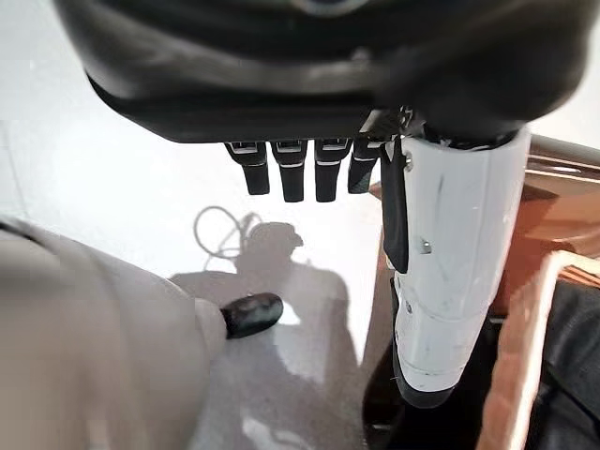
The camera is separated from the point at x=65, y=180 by 0.48 m.
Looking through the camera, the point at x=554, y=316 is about 0.21 m away.
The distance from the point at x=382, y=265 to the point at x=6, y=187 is 0.62 m.
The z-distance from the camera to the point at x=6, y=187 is 0.46 m.
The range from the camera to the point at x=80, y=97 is 0.52 m.
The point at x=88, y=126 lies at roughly 0.51 m from the camera.
